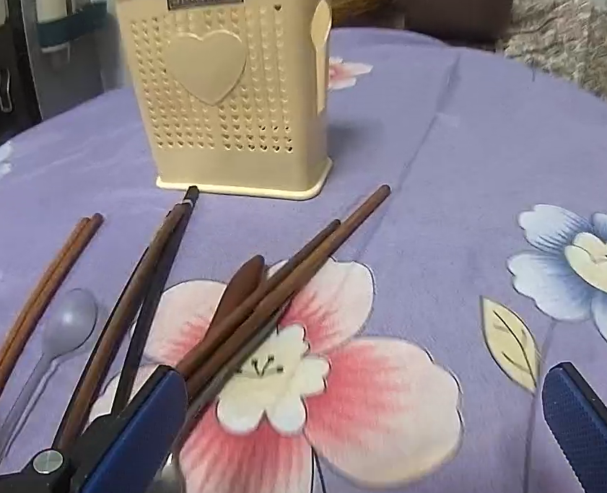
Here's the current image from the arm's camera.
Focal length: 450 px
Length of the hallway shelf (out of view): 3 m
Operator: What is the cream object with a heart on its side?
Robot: A perforated plastic utensil holder
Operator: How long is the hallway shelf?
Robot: 3 m
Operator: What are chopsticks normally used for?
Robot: They are used for picking up and eating food.
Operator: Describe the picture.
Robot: Chopsticks and spoons lie on a purple floral tablecloth in front of a cream perforated holder, with gripper fingers at the bottom edge.
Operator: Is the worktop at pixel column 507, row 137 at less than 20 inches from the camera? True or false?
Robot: True
